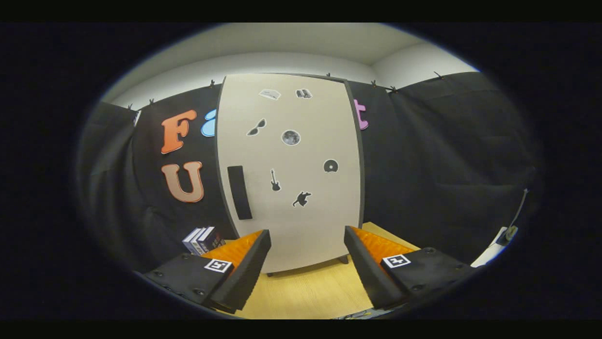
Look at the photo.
nearer the camera? the surface at [227, 223] or the surface at [380, 158]

the surface at [227, 223]

Which is the far one, the surface at [193, 188] or the surface at [385, 124]?

Looks like the surface at [385, 124].

Estimate the camera's range to the surface at [410, 76]. Answer in mm.

Maybe 1150 millimeters.

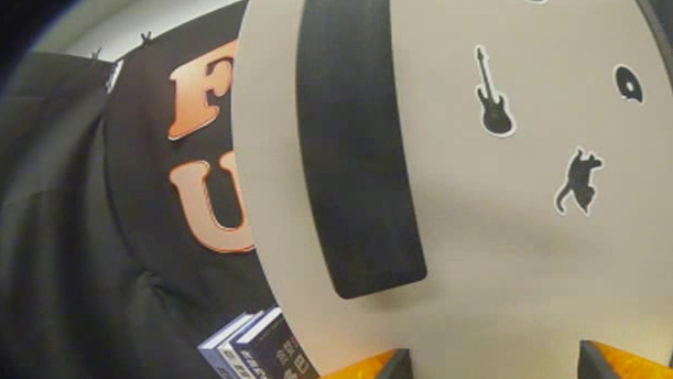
Estimate the camera's range to the surface at [215, 233]. Answer in mm.

Maybe 1012 millimeters.

